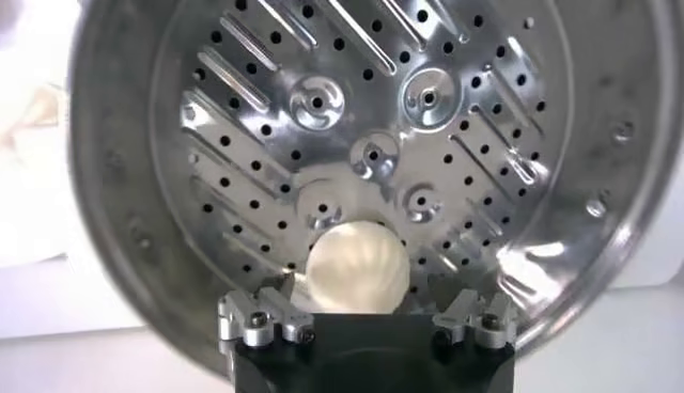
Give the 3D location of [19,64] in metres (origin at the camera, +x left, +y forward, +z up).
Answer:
(0.287, 0.306, 0.117)

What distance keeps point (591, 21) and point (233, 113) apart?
21.5 centimetres

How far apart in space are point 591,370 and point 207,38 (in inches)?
19.44

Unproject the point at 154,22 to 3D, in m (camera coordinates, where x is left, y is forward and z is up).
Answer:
(0.096, 0.173, 0.087)

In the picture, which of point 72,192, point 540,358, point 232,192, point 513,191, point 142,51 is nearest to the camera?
point 72,192

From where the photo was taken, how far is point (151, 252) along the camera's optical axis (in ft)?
0.66

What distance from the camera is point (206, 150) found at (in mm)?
225

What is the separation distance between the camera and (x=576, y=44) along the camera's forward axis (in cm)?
21.6

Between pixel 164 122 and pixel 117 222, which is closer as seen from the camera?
pixel 117 222

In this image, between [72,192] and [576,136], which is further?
[576,136]

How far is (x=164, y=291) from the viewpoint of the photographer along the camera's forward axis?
19.7 cm

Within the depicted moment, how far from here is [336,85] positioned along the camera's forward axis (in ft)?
0.72

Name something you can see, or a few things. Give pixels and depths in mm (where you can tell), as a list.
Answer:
- tray (321,108): 224 mm
- bun (358,265)

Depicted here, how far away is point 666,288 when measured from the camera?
522mm

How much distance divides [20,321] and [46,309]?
0.03 m

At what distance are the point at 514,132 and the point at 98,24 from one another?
0.797 ft

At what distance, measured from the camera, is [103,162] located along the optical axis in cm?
16.3

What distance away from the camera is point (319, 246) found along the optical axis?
9.69 inches
